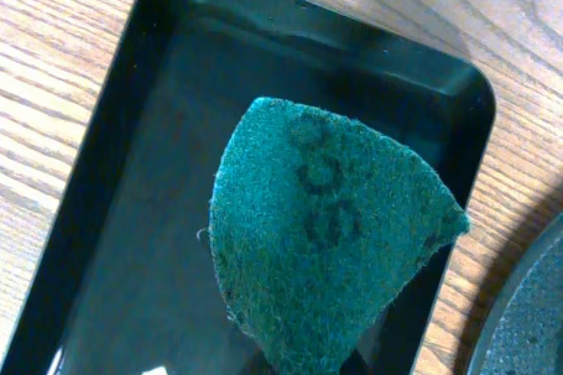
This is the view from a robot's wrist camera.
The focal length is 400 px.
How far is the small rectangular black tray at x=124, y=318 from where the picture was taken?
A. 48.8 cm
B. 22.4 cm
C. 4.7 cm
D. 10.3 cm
B.

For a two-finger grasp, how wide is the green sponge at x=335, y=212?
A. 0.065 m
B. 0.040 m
B.

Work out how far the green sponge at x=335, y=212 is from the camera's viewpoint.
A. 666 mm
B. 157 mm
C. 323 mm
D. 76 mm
D.

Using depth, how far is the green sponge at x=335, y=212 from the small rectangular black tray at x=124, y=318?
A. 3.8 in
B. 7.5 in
B.

